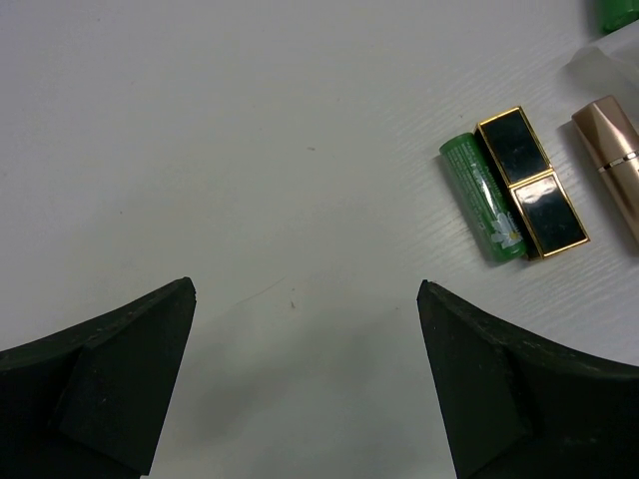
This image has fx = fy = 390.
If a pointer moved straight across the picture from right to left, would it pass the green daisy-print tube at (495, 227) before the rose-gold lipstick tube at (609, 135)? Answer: No
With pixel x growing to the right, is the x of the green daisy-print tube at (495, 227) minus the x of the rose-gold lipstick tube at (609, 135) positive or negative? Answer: Negative
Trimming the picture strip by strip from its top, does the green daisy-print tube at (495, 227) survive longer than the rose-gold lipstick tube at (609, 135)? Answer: Yes
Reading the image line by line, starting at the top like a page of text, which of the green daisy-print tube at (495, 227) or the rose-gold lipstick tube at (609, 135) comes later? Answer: The green daisy-print tube
